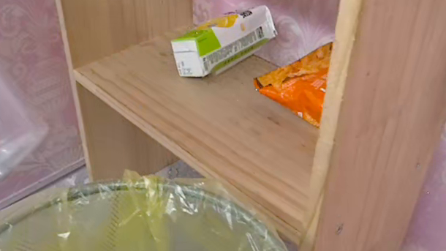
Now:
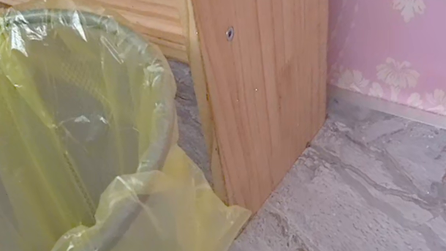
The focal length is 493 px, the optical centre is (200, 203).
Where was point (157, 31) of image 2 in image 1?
[276, 209]
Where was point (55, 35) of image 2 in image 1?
[204, 212]
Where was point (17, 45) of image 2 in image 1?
[168, 211]
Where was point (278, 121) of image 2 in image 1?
out of view
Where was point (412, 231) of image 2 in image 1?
out of view
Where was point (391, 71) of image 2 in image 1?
out of view
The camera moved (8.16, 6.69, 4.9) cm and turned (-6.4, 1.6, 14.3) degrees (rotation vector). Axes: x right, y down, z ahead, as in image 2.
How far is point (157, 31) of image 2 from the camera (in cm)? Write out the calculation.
Match in image 1: (276, 209)
Lens distortion: small, but non-square pixels can throw off triangulation
Depth by eye: about 38.7 cm
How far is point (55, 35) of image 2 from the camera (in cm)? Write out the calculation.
Match in image 1: (204, 212)
Lens distortion: small, but non-square pixels can throw off triangulation
Depth by eye: about 31.2 cm
